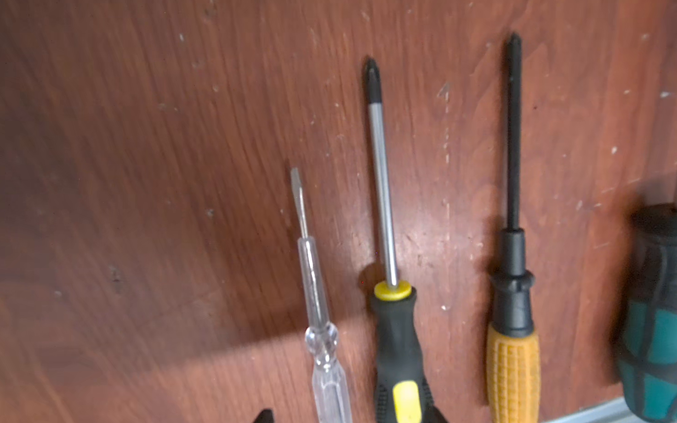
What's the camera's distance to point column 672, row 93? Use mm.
125

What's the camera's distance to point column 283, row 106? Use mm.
106

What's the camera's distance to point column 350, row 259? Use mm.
122

